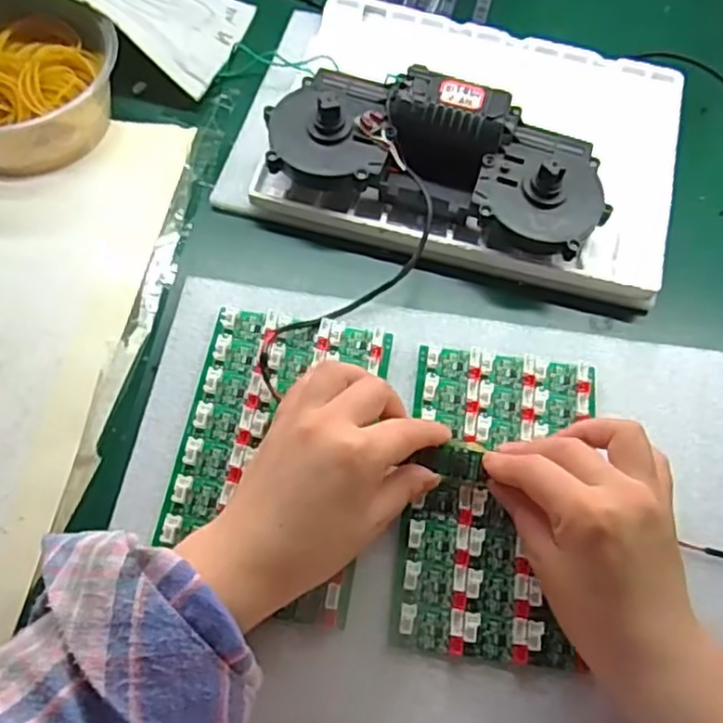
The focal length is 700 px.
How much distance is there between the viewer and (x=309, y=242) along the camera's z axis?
49.4cm

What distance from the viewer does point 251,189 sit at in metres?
0.474

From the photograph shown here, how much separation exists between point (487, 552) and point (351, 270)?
0.209 m

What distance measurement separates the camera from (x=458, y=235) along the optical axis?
46.0 cm

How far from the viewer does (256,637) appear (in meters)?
0.354

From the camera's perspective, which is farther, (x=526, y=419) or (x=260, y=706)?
(x=526, y=419)

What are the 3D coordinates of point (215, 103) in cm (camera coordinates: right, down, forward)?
(-10.9, -19.4, 53.3)

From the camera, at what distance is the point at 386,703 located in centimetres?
34.4

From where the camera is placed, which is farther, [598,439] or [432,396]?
[432,396]

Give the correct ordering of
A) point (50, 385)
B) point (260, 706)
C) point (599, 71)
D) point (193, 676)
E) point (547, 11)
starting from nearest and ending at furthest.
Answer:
1. point (193, 676)
2. point (260, 706)
3. point (50, 385)
4. point (599, 71)
5. point (547, 11)

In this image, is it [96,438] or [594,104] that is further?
[594,104]

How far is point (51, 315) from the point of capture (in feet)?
1.457

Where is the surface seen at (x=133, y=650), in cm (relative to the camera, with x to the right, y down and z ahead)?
(-9.3, 11.8, 28.7)

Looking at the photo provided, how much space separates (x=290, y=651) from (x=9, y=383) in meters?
0.231

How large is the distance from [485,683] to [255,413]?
0.619 feet

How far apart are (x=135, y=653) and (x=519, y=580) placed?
0.193 metres

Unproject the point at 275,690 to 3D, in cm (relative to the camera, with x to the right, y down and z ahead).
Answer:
(-4.3, 16.3, 34.5)

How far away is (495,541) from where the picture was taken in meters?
0.377

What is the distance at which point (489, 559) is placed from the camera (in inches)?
14.70

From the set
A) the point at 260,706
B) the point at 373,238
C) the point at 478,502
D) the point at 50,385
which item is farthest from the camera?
the point at 373,238

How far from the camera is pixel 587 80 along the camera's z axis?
1.708 ft

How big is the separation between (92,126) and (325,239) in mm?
180

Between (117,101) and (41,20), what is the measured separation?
7.1 centimetres
